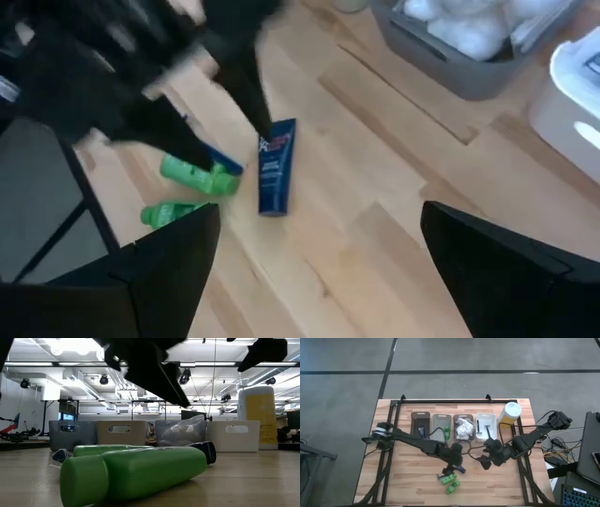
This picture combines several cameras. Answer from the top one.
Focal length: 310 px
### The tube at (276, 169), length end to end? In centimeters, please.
10.2 centimeters

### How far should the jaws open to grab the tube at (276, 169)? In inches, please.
1.3 inches

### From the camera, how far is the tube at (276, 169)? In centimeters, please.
30.4 centimeters

